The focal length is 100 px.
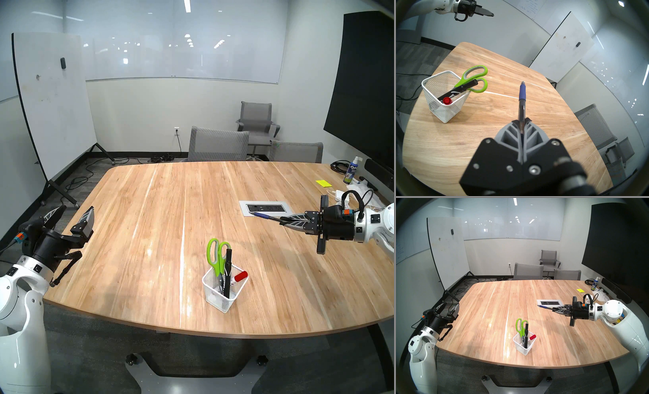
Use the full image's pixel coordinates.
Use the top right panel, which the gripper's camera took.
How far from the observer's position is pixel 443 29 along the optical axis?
140.5cm

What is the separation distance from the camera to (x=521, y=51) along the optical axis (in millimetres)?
2205

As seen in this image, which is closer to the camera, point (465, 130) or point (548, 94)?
point (465, 130)

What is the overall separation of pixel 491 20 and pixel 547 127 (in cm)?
200.6

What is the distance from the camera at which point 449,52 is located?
1634 millimetres

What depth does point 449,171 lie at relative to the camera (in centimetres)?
17.9

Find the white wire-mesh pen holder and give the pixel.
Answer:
(445, 112)

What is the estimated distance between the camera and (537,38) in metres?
2.071

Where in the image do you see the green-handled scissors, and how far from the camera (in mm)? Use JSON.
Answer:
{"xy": [472, 78], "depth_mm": 241}

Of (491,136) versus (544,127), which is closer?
(491,136)

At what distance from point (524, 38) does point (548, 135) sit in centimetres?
210.4

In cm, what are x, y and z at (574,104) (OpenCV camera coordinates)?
(149.5, 25.3, 258.8)

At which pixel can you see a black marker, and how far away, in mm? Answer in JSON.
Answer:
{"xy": [462, 88], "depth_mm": 220}

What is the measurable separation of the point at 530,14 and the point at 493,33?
82.4cm

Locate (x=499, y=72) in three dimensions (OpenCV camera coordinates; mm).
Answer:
(-144, -151, 619)

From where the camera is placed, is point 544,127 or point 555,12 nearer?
point 544,127

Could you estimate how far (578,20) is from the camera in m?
1.662

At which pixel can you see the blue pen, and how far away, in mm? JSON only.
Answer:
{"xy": [522, 94], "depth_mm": 173}

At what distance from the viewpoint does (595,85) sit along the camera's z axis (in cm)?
223.7

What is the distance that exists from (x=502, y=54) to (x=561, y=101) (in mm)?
1794

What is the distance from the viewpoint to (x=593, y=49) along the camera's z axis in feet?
7.735
